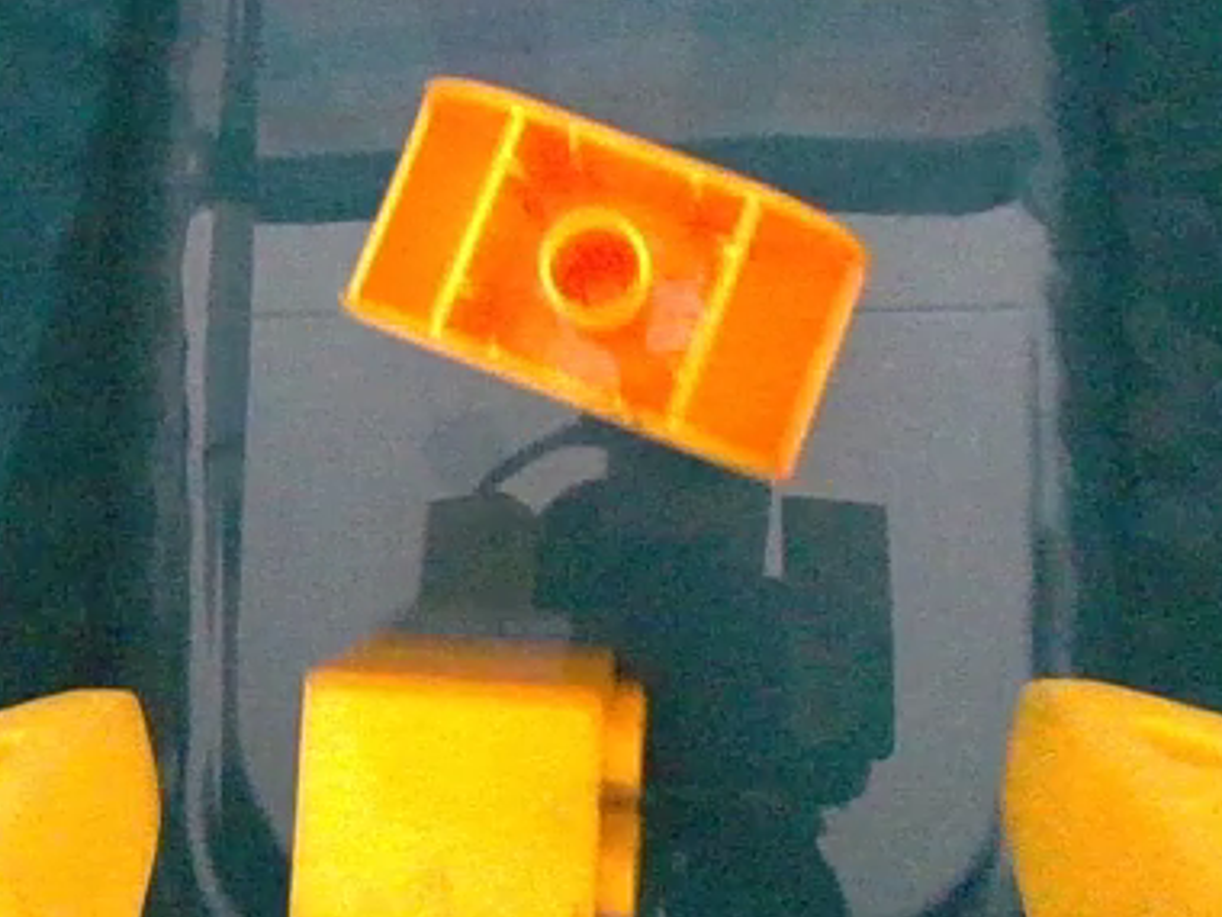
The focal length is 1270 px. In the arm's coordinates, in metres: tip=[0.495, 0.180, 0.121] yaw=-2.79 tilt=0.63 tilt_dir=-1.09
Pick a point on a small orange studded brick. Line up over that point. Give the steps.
Small orange studded brick: at (599, 275)
Spot straight below the gripper: (635, 616)
Offset right in the image ≈ -0.002 m
Offset up in the image ≈ 0.044 m
Image right, in the arm's axes = (cos(yaw), sin(yaw)) = (cos(-2.79), sin(-2.79)) = (-0.939, -0.344)
Image up, in the arm's axes = (-sin(yaw), cos(yaw)) = (0.344, -0.939)
Move = offset right × image right + offset up × image up = -0.002 × (-0.939, -0.344) + 0.044 × (0.344, -0.939) = (0.017, -0.041) m
Goal = tip + move = (0.495, 0.180) + (0.017, -0.041) = (0.512, 0.139) m
Distance to move = √(0.017² + (-0.041)²) = 0.044 m
Lined up already (within 0.02 m)? 0.044 ≥ 0.02, so no
